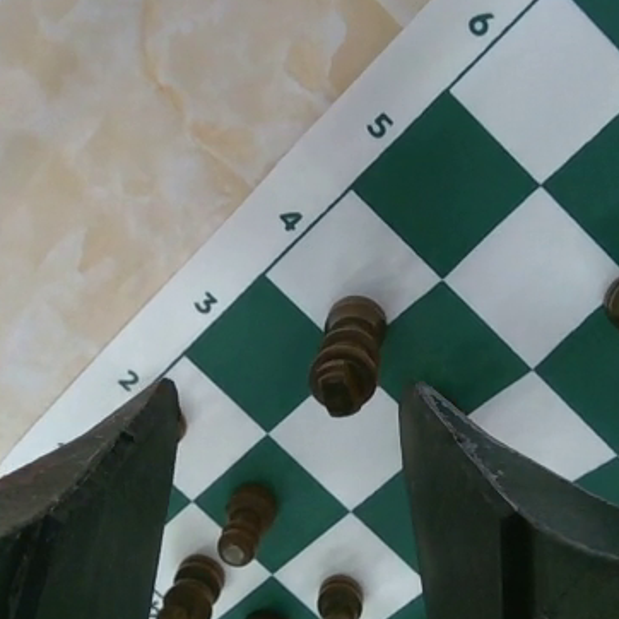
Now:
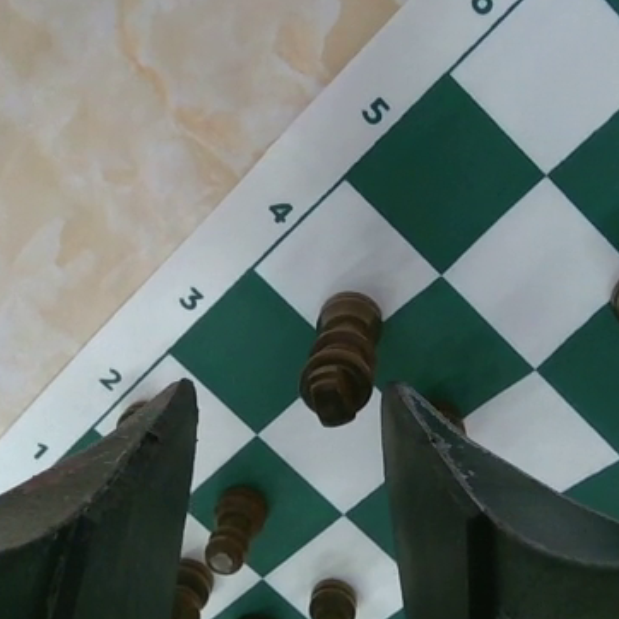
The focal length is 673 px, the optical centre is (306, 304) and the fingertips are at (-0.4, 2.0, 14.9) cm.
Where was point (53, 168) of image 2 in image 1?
[77, 180]
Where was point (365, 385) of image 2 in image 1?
[369, 379]
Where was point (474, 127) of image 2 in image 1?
[472, 140]
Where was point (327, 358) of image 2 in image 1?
[334, 353]
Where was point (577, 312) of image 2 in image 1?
[571, 314]
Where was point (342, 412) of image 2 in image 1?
[348, 403]
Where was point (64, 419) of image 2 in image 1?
[83, 419]
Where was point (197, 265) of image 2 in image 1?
[211, 271]
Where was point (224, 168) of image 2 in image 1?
[238, 179]
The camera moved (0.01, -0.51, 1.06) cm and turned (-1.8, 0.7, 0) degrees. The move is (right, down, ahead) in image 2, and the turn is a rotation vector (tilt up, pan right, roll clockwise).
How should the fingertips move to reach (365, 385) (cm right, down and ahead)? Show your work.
In image 1: (369, 379)
Lens distortion: small
With the camera's turn undone = (369, 379) rotated by (1.8, -0.7, 0) degrees = (361, 358)
Disparity in y = 358 − 385 = -27 px
Pixels from centre = 358 − 304 = 54 px
Depth = (focal length × move down − pixels from centre × move ahead) / disparity = (673 × (-0.51) − 54 × 1.06) / (-27) = (-343.23 − 57.24) / (-27) = -400.47 / (-27) = 14.8 cm
Right of the camera = (x − centre x) × depth / focal length = (365 − 306) × 14.8 / 673 = 1.3 cm
Down from the camera = (y − centre y) × depth / focal length = (385 − 304) × 14.8 / 673 = 1.8 cm
Offset = (right, down, depth) − fingertips = (1.3, 1.8, 14.8) − (-0.4, 2.0, 14.9) = (1.7, -0.2, -0.1) cm
If I closed now, would that point be between the fingertips? yes
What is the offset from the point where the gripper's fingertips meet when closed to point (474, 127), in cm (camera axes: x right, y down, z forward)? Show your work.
In image 1: (472, 140)
Lens distortion: small
With the camera's turn undone = (472, 140) rotated by (1.8, -0.7, 0) degrees = (465, 118)
Disparity in x = 465 − 474 = -9 px, too small to triangulate
Depth ≈ 17.1 cm
Right of the camera = (x − centre x) × depth / focal length = (474 − 306) × 17.1 / 673 = 4.3 cm
Down from the camera = (y − centre y) × depth / focal length = (127 − 304) × 17.1 / 673 = -4.5 cm
Offset = (right, down, depth) − fingertips = (4.3, -4.5, 17.1) − (-0.4, 2.0, 14.9) = (4.7, -6.5, 2.2) cm
If I closed now, would that point be between the fingertips? no
